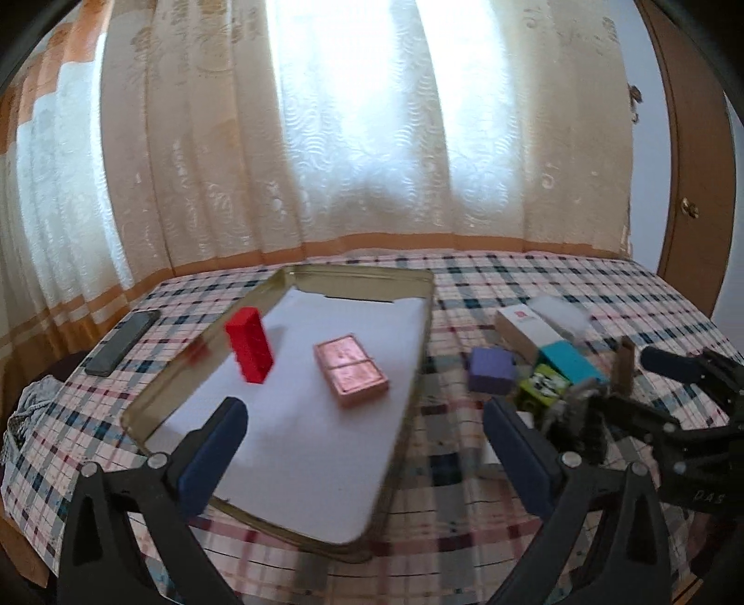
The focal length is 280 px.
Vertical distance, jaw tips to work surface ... 78 millimetres
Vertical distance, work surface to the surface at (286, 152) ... 204 millimetres
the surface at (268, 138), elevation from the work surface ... 236 millimetres
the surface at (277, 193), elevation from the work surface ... 135 millimetres
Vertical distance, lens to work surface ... 177 millimetres
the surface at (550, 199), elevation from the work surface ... 118 millimetres
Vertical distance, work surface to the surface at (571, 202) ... 119 millimetres
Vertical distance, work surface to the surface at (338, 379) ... 22 millimetres
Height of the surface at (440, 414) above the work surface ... 0 millimetres
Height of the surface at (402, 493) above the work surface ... 0 millimetres
